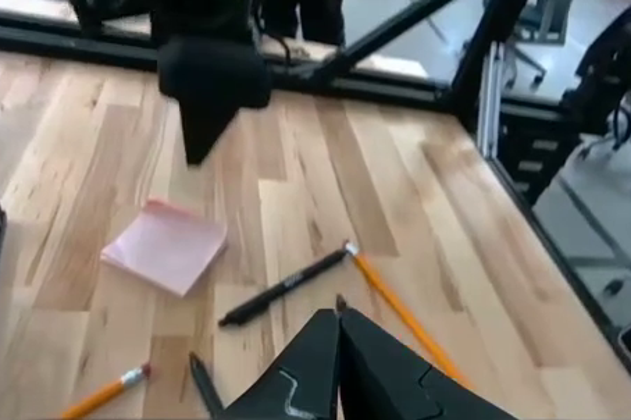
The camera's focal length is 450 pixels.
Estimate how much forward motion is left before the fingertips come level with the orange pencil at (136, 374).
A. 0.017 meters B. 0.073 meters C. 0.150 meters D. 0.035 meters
C. 0.150 meters
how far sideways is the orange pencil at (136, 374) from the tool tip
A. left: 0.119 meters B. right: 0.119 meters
A. left: 0.119 meters
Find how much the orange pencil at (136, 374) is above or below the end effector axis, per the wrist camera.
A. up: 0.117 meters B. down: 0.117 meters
B. down: 0.117 meters
